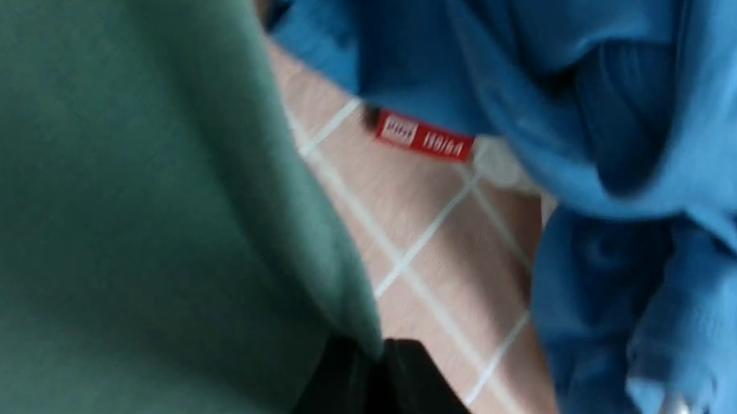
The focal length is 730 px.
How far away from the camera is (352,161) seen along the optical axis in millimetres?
233

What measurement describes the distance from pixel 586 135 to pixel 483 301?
0.265ft

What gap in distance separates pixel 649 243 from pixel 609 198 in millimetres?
29

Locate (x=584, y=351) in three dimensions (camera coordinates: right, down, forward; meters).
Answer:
(0.071, 0.047, 0.242)

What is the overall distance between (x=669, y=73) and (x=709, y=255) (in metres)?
0.059

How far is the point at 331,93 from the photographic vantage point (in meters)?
0.231

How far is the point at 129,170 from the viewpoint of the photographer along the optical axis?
155 millimetres

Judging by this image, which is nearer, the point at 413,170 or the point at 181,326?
the point at 181,326

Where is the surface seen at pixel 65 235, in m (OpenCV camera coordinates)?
(-0.063, 0.006, 0.152)

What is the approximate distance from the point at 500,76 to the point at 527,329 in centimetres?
10.5

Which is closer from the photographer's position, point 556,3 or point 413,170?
point 556,3

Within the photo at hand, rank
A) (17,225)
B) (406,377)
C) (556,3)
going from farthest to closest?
(556,3) > (17,225) > (406,377)

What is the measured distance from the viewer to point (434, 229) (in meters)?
0.246

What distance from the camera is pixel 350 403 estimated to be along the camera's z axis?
92mm

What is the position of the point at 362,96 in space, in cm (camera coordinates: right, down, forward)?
(-0.2, -3.6, 23.6)

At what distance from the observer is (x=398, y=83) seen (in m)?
0.230

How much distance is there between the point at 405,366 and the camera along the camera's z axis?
0.102 m

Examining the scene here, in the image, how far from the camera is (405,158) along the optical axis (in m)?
0.243

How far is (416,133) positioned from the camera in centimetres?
23.8

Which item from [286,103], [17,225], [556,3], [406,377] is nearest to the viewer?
[406,377]

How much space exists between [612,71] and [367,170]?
0.276ft

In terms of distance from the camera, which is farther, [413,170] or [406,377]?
[413,170]

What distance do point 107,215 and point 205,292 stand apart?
0.026 meters
